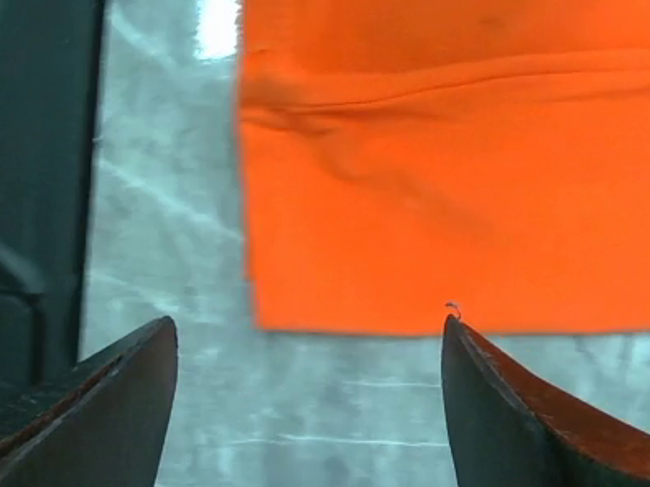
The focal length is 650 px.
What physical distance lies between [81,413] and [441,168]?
0.166 meters

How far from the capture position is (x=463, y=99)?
0.755 ft

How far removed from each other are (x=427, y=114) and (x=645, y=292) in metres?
0.103

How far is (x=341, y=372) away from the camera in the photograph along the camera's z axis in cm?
24.1

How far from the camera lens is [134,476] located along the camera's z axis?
119mm

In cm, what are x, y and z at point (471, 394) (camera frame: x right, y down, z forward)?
(2.7, 2.8, 11.7)

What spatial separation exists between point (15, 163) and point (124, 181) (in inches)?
1.58

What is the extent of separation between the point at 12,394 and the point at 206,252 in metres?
0.089

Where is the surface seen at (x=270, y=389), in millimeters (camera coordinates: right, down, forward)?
(-20, 55, 242)

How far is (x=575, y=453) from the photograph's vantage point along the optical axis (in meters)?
0.073

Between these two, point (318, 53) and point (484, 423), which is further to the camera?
point (318, 53)

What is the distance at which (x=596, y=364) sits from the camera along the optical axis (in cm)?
23.8

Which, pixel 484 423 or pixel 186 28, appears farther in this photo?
pixel 186 28

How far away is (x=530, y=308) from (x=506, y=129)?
0.215 ft

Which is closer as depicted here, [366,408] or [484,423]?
[484,423]

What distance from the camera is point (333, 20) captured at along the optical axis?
229mm

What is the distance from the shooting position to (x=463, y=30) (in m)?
0.228

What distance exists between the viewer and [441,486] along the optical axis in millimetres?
243

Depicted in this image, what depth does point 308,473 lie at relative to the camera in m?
0.244

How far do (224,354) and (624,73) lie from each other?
0.176 metres

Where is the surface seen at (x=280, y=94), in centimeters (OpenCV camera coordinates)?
(-1.6, -5.3, 23.1)
